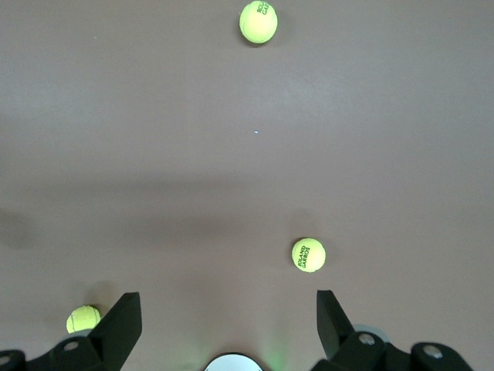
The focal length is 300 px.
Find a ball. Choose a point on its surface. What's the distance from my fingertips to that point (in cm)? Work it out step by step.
Where the fingertips would meet: pixel (229, 295), depth ≈ 16.4 cm
Ball: pixel (258, 15), depth ≈ 51.5 cm
Forward = object depth - fingertip depth = 51.5 - 16.4 = 35.1 cm
Right of the fingertips ≈ 2.7 cm
Down from the fingertips ≈ -35.6 cm
Distance = √(forward² + right² + down²) = √(35.1² + 2.7² + (-35.6)²) = 50.1 cm
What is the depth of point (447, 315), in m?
0.683
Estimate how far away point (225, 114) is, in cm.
60.5
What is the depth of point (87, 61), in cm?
59.0
